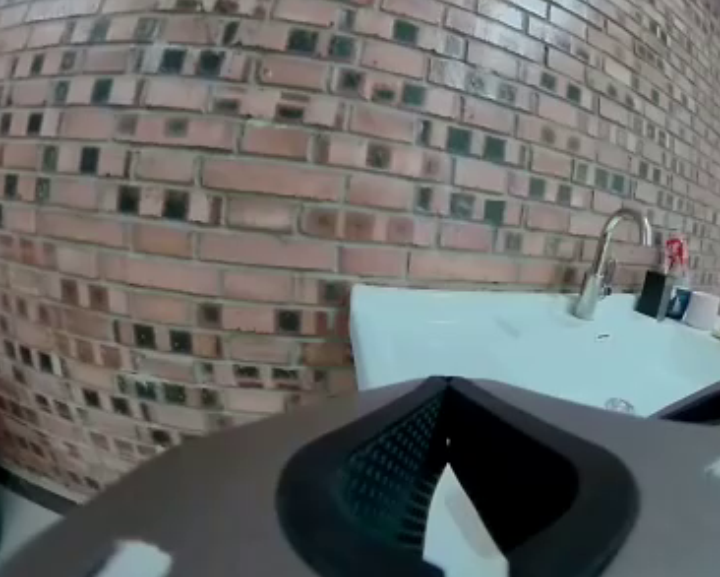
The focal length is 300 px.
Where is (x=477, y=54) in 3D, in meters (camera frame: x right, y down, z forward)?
(0.202, -0.445, 0.423)

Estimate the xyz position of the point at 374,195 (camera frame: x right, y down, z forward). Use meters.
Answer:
(0.021, -0.158, 0.496)

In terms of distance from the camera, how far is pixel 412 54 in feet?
1.38

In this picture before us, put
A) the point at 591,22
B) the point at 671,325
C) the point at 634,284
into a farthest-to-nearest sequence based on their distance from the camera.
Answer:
the point at 634,284 → the point at 671,325 → the point at 591,22

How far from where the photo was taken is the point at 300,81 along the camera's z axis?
1.413ft

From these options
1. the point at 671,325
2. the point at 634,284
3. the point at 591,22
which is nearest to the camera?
the point at 591,22

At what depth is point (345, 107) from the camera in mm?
448

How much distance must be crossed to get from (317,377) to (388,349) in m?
0.24

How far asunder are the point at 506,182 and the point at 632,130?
444 millimetres

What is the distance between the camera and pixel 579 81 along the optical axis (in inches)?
17.28

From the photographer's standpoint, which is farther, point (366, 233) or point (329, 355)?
point (329, 355)

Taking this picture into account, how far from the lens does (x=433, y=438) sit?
10.2 cm

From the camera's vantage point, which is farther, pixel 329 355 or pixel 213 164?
pixel 329 355

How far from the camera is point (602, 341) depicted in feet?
1.54

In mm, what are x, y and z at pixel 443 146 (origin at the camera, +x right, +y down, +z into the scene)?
(142, -254, 476)

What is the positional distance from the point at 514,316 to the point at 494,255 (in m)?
0.13

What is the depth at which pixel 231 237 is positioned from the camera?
50.2cm

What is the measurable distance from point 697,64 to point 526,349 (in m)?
1.23

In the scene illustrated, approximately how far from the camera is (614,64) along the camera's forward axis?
42.2 centimetres

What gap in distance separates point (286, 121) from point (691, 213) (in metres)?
1.22

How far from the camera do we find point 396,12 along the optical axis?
0.40 metres

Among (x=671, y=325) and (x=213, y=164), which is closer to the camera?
(x=213, y=164)

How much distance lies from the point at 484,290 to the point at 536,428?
54.3cm
